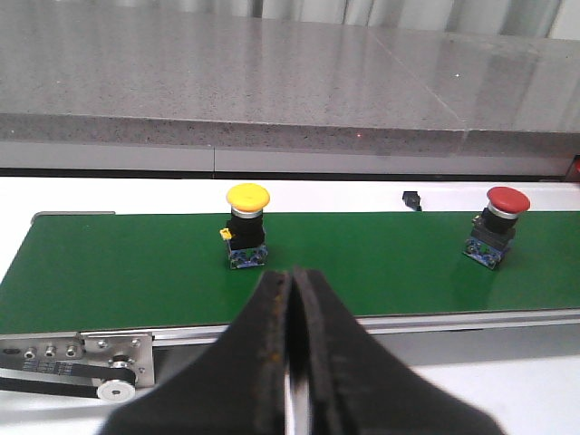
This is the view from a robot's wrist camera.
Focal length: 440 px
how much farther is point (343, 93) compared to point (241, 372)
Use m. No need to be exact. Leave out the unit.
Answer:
0.67
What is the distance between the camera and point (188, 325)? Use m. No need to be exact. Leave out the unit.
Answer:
0.35
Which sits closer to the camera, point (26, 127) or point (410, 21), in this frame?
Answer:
point (26, 127)
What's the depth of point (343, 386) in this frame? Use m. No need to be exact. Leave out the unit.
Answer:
0.07
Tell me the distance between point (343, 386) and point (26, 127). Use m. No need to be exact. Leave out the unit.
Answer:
0.63
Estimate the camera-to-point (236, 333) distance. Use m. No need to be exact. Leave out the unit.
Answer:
0.08
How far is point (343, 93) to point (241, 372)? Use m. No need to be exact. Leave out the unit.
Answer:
0.70
